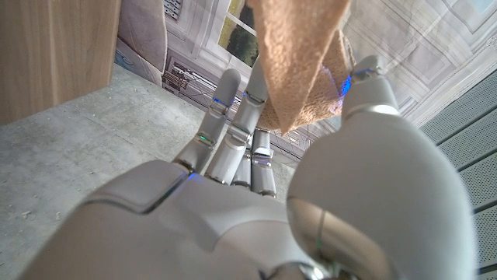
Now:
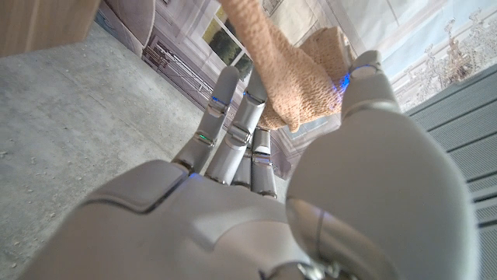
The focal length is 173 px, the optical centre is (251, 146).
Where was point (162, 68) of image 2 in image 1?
[183, 90]
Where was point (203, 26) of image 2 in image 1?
[216, 31]
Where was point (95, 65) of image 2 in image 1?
[121, 105]
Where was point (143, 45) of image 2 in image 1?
[161, 71]
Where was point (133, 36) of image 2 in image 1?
[151, 64]
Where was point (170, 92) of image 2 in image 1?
[196, 117]
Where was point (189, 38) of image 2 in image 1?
[204, 49]
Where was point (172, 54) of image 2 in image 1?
[191, 72]
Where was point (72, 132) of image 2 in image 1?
[99, 176]
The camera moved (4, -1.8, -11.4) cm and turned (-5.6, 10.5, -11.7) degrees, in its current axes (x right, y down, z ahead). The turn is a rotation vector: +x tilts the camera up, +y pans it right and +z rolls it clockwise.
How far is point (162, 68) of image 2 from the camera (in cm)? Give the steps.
In image 1: (183, 90)
Lens distortion: small, but non-square pixels can throw off triangulation
Depth ≈ 62.1 cm
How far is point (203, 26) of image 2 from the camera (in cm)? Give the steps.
In image 1: (216, 31)
Lens distortion: small, but non-square pixels can throw off triangulation
Depth ≈ 55.4 cm
